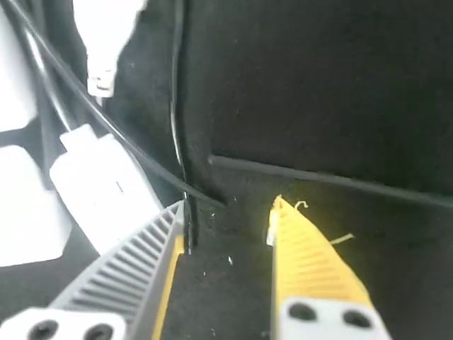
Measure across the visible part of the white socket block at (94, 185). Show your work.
Physical size ≈ 3.5 cm
Endpoints: (66, 205), (132, 159)
Apparent size = sqrt((132 - 66)^2 + (205 - 159)^2) = 80 px
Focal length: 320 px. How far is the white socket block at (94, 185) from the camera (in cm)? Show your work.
Depth = focal length * physical size / apparent size = 320 * 3.5 / 80 = 14.0 cm
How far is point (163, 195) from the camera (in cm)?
15.5
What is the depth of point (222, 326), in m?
0.180
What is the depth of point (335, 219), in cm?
16.1
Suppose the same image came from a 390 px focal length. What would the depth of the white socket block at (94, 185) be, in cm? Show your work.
Depth = focal length * physical size / apparent size = 390 * 3.5 / 80 = 17.1 cm
